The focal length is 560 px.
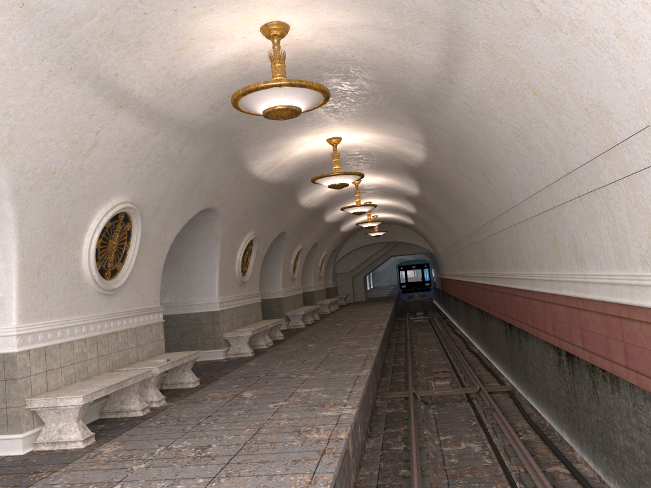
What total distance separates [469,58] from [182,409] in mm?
5072

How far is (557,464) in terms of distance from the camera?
6662mm

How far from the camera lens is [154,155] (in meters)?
7.15

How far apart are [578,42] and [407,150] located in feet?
23.1

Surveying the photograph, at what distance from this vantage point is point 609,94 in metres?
3.83

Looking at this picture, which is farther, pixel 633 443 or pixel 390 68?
pixel 390 68

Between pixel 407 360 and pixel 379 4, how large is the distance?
1123 cm

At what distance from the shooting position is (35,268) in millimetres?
5761

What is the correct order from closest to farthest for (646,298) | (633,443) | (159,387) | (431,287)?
(646,298), (633,443), (159,387), (431,287)

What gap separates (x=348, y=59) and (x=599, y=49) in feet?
11.5

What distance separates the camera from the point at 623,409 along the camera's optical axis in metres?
5.30

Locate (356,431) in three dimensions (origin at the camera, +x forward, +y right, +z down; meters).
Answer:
(5.80, 0.32, 1.93)

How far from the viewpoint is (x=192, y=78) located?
20.7 ft

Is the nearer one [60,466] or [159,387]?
[60,466]

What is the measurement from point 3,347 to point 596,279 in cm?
574

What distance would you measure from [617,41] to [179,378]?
7.10m

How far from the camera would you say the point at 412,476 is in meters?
6.12

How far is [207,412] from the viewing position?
6.49m

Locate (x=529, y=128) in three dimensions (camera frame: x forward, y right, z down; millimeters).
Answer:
(5594, 2028, -1145)

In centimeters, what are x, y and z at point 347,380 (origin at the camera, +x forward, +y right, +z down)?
(769, 30, 187)

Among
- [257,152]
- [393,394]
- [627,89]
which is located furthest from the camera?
[393,394]

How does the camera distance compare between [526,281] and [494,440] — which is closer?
[494,440]

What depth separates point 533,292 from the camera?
8130 millimetres
